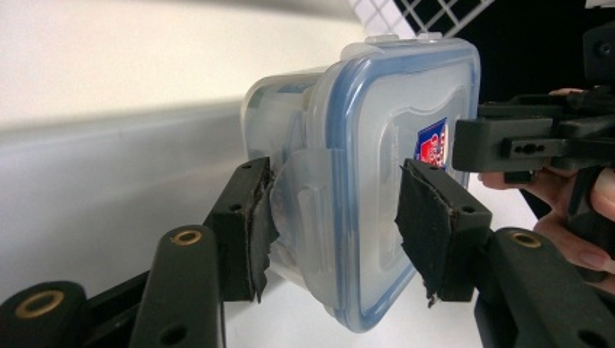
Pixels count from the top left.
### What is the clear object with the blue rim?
It is a plastic food storage container with a lid.

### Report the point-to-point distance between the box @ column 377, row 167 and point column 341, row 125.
23 mm

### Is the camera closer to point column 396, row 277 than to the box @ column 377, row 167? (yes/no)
No

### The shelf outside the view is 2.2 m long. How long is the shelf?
The shelf is 2.2 m long.

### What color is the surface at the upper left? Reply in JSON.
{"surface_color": "white"}

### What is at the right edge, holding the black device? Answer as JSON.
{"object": "human hand"}

